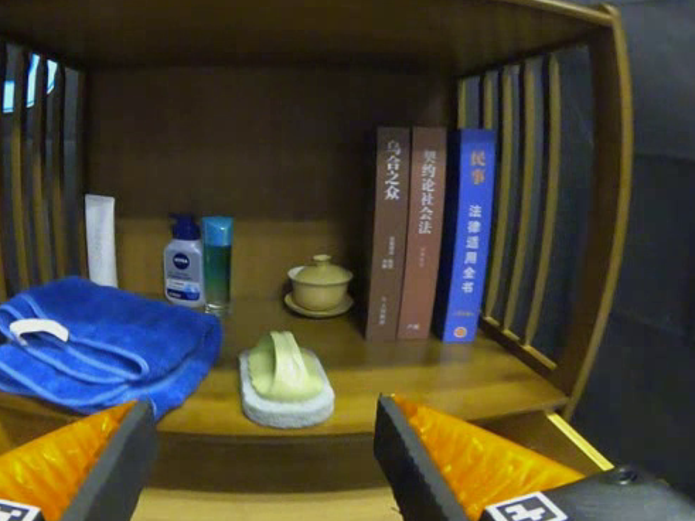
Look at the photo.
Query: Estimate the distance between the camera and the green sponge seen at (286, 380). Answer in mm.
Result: approx. 349 mm
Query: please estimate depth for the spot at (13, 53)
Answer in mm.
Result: approx. 342 mm
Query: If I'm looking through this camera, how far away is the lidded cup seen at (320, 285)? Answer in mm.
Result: approx. 563 mm
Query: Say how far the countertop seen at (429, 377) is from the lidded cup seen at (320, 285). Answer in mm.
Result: approx. 193 mm
